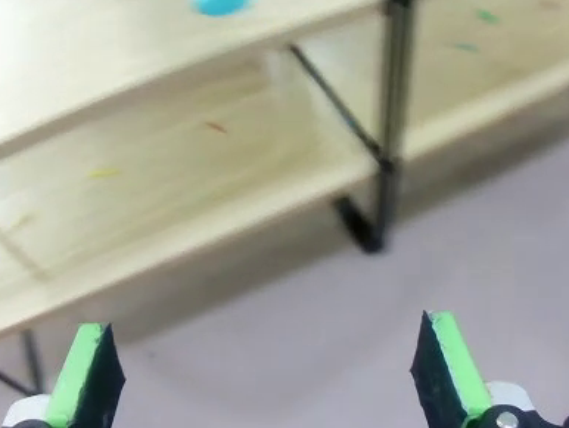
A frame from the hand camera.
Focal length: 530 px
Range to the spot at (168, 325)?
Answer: 566 mm
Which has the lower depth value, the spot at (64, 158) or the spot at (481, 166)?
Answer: the spot at (64, 158)
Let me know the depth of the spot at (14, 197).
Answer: 480 mm
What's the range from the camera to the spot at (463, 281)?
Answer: 563 mm
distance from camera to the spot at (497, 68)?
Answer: 510 mm
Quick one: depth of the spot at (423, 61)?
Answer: 524 mm
